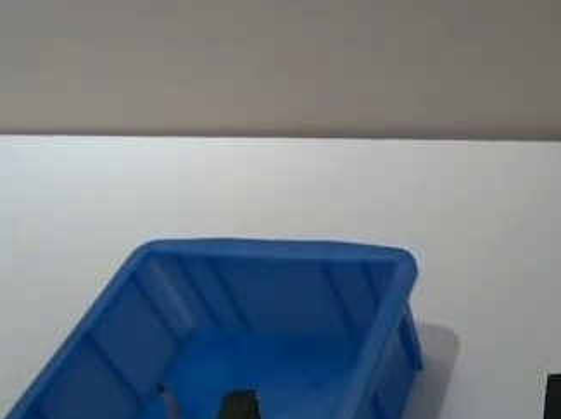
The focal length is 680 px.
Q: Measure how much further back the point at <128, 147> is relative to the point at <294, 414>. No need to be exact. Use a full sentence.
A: The depth offset of the point at <128, 147> relative to the point at <294, 414> is 32 centimetres.
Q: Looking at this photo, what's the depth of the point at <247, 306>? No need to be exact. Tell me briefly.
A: The point at <247, 306> is at a depth of 41 centimetres.
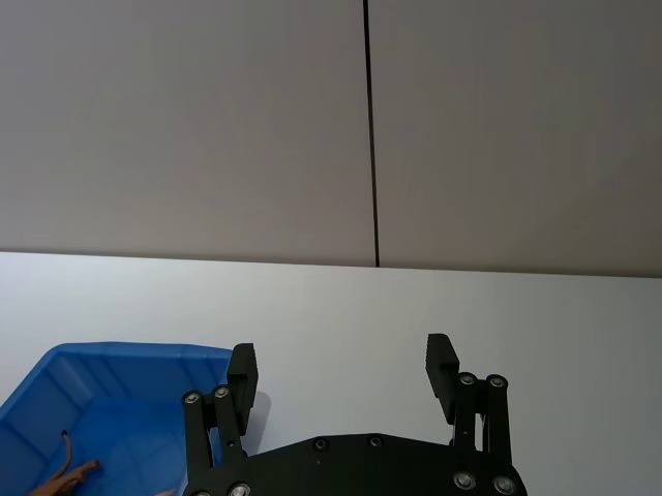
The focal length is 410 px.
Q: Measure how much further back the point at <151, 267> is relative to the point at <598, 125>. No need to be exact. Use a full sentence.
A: The depth offset of the point at <151, 267> relative to the point at <598, 125> is 19 centimetres.
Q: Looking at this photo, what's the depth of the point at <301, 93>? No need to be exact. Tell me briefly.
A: The point at <301, 93> is at a depth of 41 centimetres.
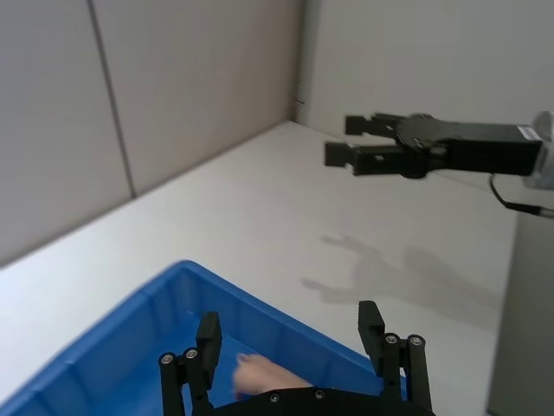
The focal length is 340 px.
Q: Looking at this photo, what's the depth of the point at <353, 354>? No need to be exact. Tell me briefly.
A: The point at <353, 354> is at a depth of 26 centimetres.
